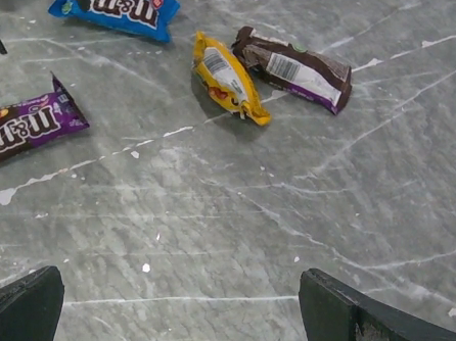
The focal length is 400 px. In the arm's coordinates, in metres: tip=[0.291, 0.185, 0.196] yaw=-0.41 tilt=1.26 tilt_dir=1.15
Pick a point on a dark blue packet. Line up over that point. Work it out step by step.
Dark blue packet: pixel (128, 9)
Going straight down, the gripper lands at: (181, 333)
Error right in the image ≈ -0.062 m
Error up in the image ≈ 0.323 m
Image right, in the arm's axes = (cos(yaw), sin(yaw)) = (cos(-0.41), sin(-0.41)) = (0.917, -0.399)
Image up, in the arm's axes = (-sin(yaw), cos(yaw)) = (0.399, 0.917)
Move = error right × image right + error up × image up = -0.062 × (0.917, -0.399) + 0.323 × (0.399, 0.917) = (0.072, 0.321) m
Target = tip + move = (0.291, 0.185) + (0.072, 0.321) = (0.363, 0.506) m
Distance to move = √(0.072² + 0.321²) = 0.329 m
Already lined up (within 0.02 m)? 0.329 ≥ 0.02, so no
